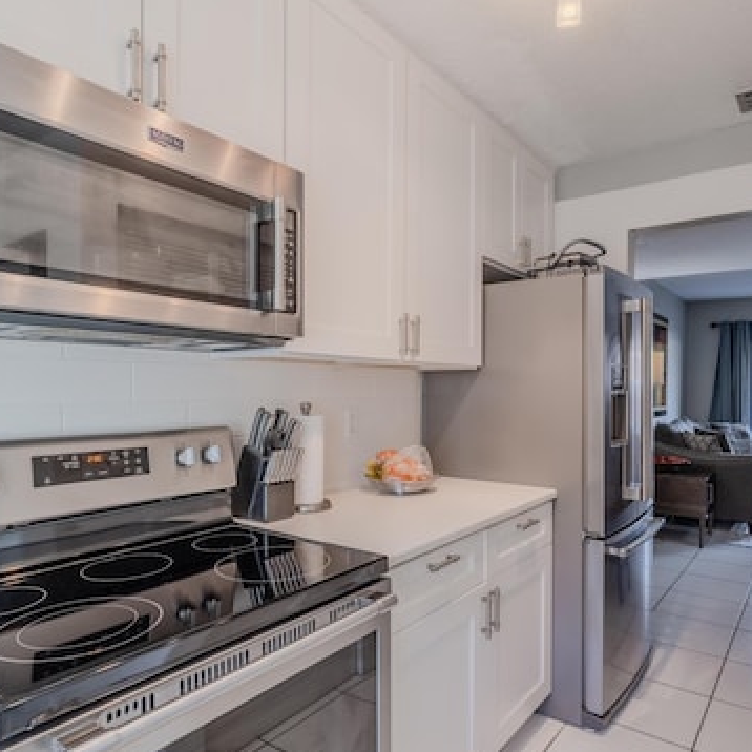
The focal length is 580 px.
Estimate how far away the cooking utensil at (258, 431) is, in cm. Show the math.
Edges: (266, 407), (252, 448)
Actual size ≈ 12.8 cm
Apparent size = √((266 − 252)² + (448 − 407)²) = 43 px
Distance from the camera = focal length × actual size / apparent size = 580 × 12.8 / 43 = 172.7 cm
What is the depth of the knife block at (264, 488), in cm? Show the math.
Edges: (264, 452), (264, 522)
Actual size ≈ 20.1 cm
Apparent size = 522 − 452 = 70 px
Distance from the camera = focal length × actual size / apparent size = 580 × 20.1 / 70 = 166.5 cm
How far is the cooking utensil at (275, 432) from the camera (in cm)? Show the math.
Edges: (283, 409), (270, 451)
Actual size ≈ 12.9 cm
Apparent size = √((283 − 270)² + (451 − 409)²) = 44 px
Distance from the camera = focal length × actual size / apparent size = 580 × 12.9 / 44 = 170.0 cm
